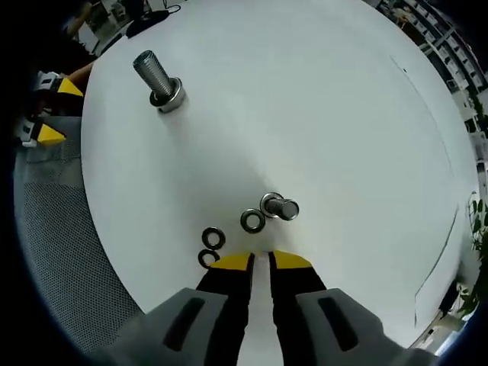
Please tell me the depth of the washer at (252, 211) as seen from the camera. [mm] Its depth is about 125 mm.
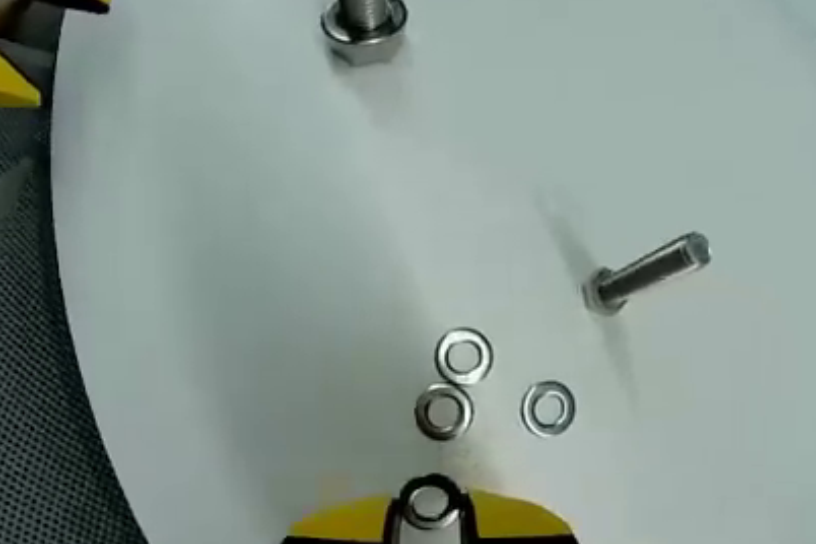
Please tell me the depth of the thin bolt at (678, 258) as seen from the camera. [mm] Its depth is about 93 mm.
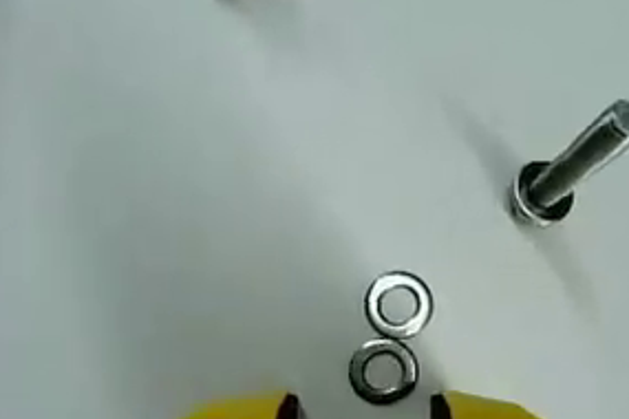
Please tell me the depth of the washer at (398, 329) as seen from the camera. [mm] Its depth is about 131 mm.
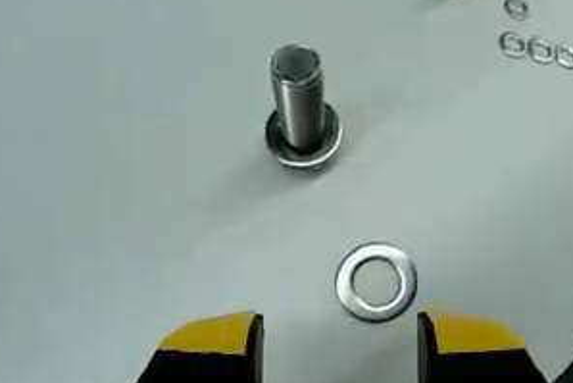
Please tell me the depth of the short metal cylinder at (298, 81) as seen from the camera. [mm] Its depth is about 141 mm.
